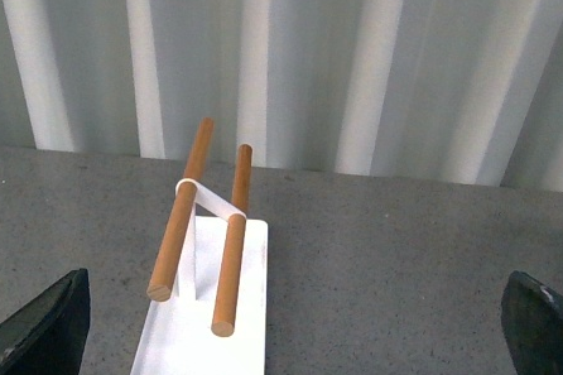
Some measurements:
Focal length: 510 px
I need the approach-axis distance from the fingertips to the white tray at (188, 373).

20.4 centimetres

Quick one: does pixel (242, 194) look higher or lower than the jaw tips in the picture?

Higher

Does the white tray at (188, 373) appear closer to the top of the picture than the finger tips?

No

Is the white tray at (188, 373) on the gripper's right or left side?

Left

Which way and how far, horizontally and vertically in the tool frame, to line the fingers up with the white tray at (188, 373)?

5.6 centimetres to the left, 27.1 centimetres down

